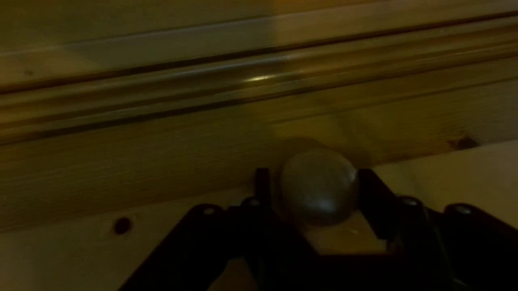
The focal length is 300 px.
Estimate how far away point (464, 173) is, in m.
0.183
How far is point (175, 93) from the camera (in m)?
0.202
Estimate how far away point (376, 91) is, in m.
0.214
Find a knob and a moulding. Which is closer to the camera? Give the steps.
Knob: pixel (319, 188), depth ~ 15.4 cm
Moulding: pixel (194, 84), depth ~ 20.3 cm
Compare the depths: 15.4 < 20.3
Closer to the camera: knob
